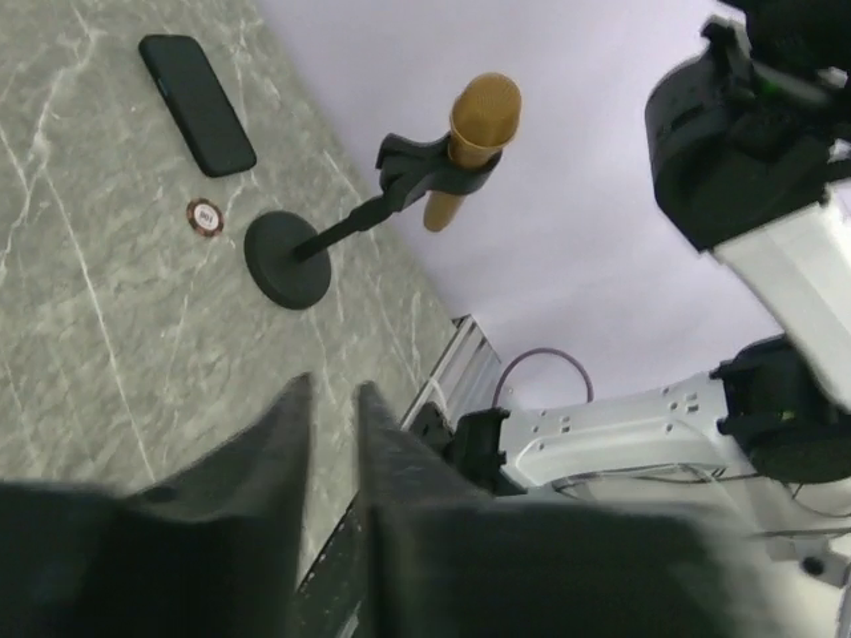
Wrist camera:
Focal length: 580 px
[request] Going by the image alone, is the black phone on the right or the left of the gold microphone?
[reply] left
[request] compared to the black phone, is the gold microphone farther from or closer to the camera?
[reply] closer
